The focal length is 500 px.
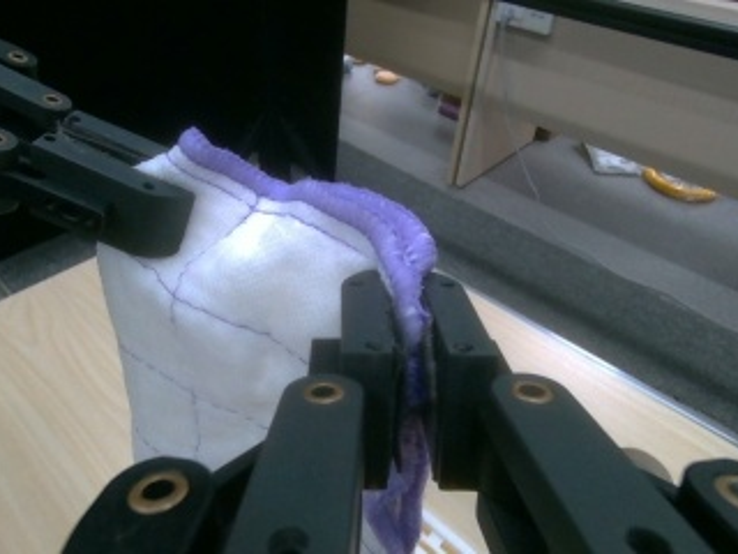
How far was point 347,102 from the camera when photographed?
234.7 centimetres

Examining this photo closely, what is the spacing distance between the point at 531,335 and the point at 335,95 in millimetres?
1094

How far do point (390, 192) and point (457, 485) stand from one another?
175.7 cm

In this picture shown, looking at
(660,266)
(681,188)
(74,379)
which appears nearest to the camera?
(74,379)

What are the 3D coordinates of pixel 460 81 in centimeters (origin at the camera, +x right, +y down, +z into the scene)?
(30.0, -64.7, 167.3)

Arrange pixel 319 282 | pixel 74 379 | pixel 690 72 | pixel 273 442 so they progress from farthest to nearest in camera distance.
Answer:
pixel 690 72
pixel 74 379
pixel 319 282
pixel 273 442

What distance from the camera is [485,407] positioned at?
0.07 metres

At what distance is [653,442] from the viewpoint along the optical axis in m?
0.43

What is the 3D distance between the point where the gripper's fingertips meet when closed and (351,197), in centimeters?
2.8

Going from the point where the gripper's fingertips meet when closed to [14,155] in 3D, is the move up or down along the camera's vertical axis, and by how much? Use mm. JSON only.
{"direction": "up", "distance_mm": 38}

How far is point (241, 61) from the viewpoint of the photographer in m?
1.35

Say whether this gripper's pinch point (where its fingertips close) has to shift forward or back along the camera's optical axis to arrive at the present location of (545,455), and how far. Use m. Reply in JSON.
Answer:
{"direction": "back", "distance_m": 0.055}

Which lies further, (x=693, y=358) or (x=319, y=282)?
(x=693, y=358)

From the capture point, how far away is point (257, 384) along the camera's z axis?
0.439 feet

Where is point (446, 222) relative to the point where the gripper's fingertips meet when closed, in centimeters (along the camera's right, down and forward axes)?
(25.1, -19.0, 157.5)

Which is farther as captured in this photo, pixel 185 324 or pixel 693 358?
pixel 693 358

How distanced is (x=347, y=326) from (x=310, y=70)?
1.44m

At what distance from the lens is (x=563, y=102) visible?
1.49 metres

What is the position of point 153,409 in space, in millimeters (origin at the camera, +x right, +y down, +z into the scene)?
(-71, 44, 162)

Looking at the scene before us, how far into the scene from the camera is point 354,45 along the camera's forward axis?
1.90m

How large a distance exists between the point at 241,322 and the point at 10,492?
0.36 metres

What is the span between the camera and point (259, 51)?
4.558ft

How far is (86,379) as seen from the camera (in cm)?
42.9

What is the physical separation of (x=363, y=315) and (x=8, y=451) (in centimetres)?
42.4

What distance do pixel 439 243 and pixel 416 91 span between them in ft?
3.88

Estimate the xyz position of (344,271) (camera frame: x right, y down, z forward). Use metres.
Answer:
(-0.006, -0.001, 0.113)

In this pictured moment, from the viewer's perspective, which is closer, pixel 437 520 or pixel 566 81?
pixel 437 520
